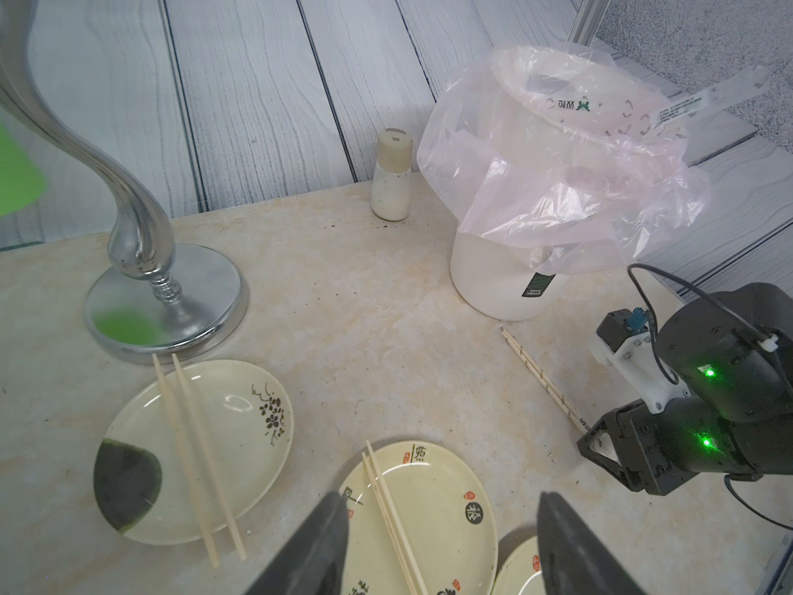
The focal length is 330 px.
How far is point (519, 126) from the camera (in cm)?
27.3
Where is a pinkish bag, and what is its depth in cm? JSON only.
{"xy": [526, 199], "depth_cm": 27.4}
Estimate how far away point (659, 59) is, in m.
0.549
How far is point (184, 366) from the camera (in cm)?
34.0
